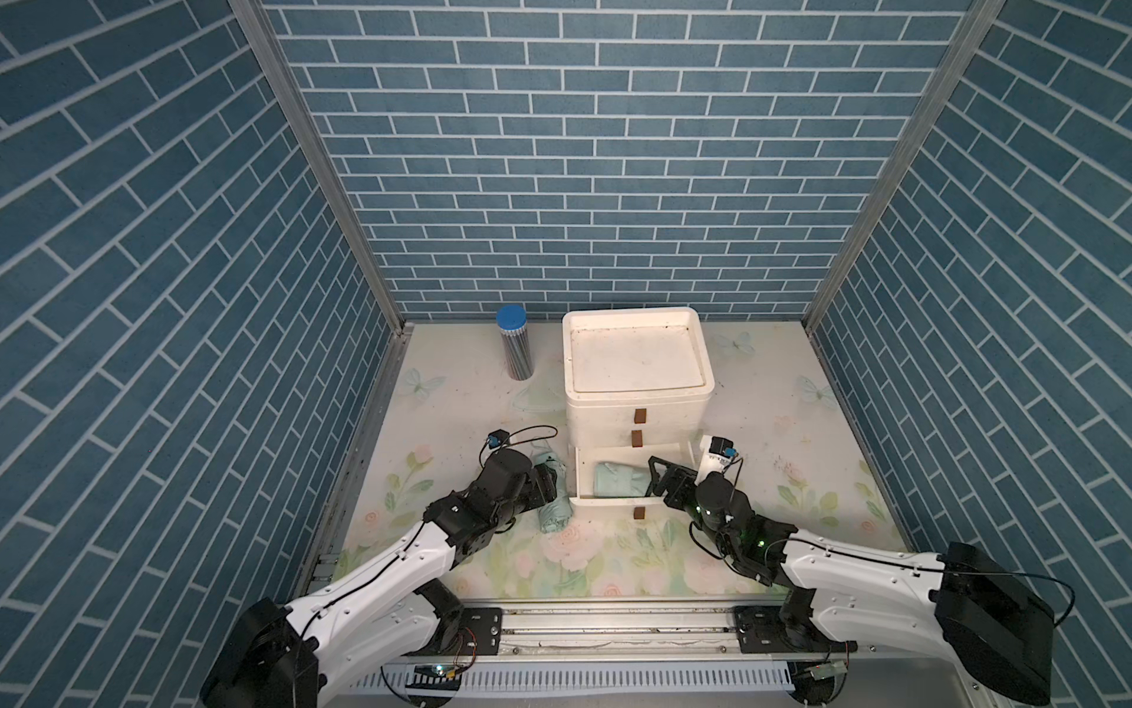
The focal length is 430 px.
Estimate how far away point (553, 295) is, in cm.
120.1
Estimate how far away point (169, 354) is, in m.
0.580
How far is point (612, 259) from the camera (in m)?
1.109
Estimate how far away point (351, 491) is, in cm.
93.7
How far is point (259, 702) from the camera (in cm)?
39.4
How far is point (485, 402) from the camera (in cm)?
106.8
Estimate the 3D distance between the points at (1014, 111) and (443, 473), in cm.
120.8
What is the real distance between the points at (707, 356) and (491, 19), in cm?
69.2
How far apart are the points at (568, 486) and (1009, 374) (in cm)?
78.3
